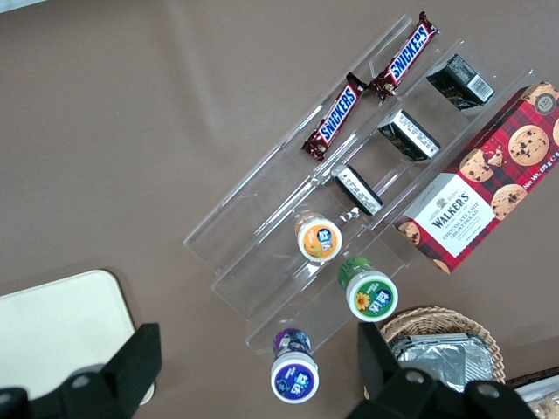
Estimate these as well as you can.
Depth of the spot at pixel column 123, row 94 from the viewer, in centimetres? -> The depth is 54.4 cm.
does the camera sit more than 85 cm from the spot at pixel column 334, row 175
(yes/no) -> No
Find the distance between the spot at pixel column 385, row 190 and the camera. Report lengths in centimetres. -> That's 57.2 cm.
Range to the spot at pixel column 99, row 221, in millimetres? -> Somewhere near 563 mm.
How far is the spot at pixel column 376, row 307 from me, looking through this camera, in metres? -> 0.372 m or so.
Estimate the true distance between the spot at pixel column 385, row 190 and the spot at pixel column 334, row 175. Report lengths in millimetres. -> Approximately 159 mm.
